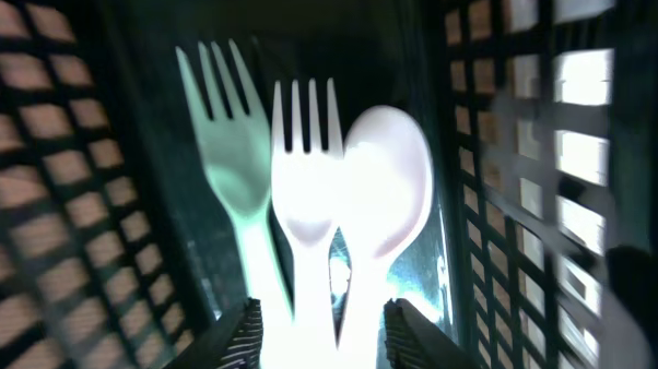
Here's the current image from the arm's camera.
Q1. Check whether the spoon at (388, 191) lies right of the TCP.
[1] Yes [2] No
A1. [1]

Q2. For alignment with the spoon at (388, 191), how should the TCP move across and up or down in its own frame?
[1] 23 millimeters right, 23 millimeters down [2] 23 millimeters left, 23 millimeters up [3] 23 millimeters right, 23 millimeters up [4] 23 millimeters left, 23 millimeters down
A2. [3]

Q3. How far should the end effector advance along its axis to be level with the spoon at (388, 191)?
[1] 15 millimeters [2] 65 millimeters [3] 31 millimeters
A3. [3]

